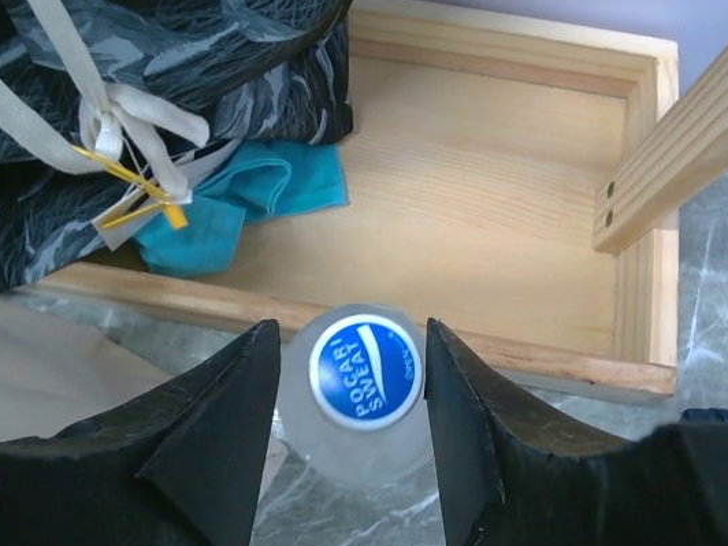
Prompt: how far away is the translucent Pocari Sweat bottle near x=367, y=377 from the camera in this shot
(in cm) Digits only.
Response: 13.3

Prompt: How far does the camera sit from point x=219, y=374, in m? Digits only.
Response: 0.104

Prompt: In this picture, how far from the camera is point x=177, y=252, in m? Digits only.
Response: 0.332

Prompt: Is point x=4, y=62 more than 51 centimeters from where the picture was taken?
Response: No

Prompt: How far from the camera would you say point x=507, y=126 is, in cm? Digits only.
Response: 38.7

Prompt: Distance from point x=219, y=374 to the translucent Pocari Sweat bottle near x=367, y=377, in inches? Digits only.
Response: 1.6

